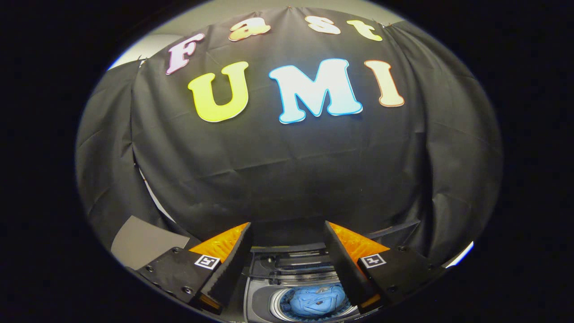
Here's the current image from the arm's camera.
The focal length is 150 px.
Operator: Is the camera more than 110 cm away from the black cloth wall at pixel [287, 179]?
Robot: no
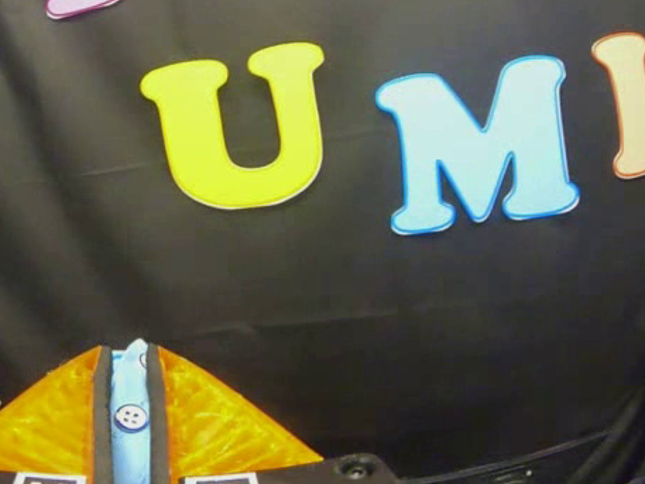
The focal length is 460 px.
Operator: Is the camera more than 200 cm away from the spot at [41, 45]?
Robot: no
